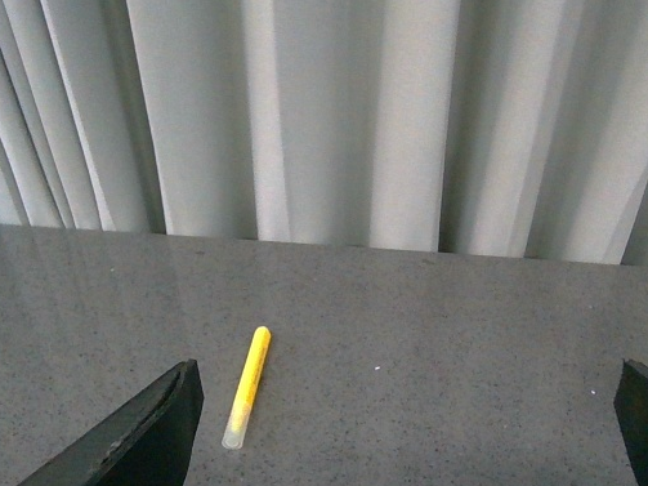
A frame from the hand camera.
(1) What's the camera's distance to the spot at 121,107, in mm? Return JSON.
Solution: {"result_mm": 656}
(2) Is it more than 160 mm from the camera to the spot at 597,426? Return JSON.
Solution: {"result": true}
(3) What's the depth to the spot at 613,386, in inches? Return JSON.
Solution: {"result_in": 17.5}
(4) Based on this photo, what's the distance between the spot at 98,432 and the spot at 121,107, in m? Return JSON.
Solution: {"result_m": 0.648}
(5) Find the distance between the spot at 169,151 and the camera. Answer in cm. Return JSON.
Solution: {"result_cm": 63.7}
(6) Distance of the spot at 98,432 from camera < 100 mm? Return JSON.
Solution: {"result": true}
